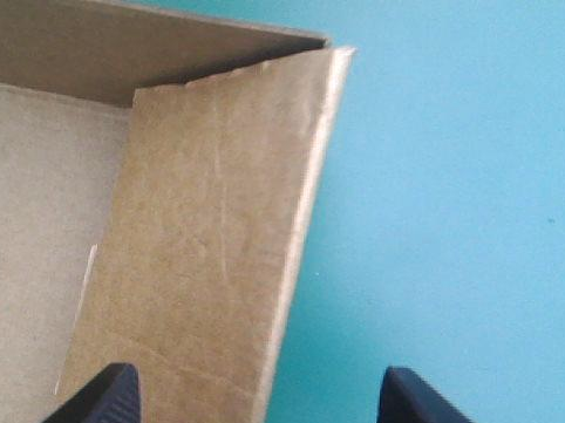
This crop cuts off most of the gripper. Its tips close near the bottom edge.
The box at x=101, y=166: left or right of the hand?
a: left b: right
a: left
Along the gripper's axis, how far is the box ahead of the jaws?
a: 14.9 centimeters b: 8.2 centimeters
a: 14.9 centimeters
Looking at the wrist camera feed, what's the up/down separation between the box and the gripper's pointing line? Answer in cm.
1.9 centimeters up.
